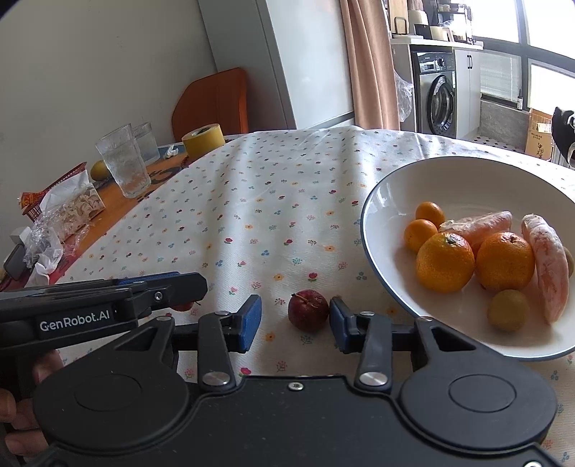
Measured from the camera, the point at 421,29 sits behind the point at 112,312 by 118.9 cm.
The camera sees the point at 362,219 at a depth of 17.6 cm.
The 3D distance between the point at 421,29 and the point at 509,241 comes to 198.7 cm.
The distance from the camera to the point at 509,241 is 12.6 cm.
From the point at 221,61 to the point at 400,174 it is 120.4 cm.
